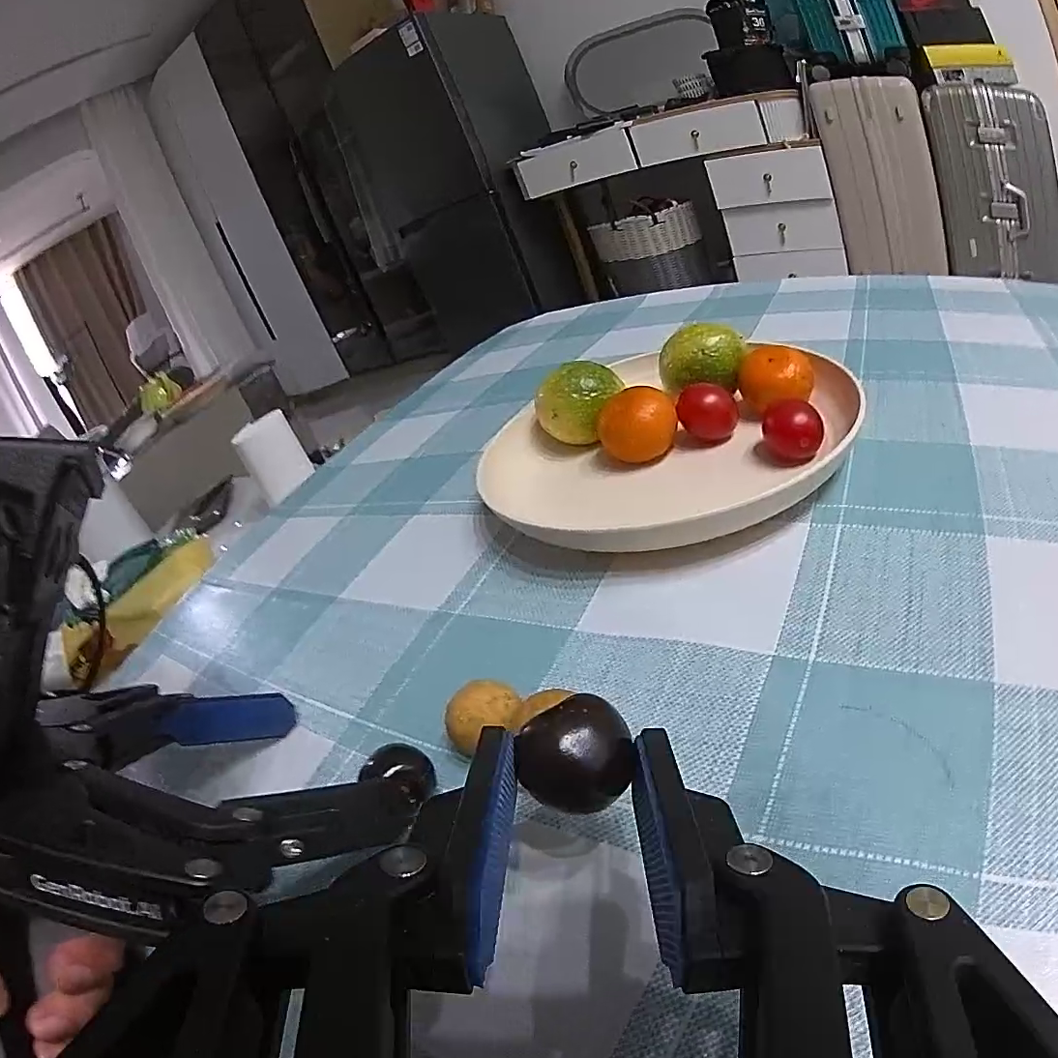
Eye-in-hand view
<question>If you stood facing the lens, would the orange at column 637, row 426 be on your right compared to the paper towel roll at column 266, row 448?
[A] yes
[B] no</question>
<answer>B</answer>
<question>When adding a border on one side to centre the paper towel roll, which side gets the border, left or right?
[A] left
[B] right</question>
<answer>A</answer>
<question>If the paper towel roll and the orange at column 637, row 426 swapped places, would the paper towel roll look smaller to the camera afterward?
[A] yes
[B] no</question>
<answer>B</answer>
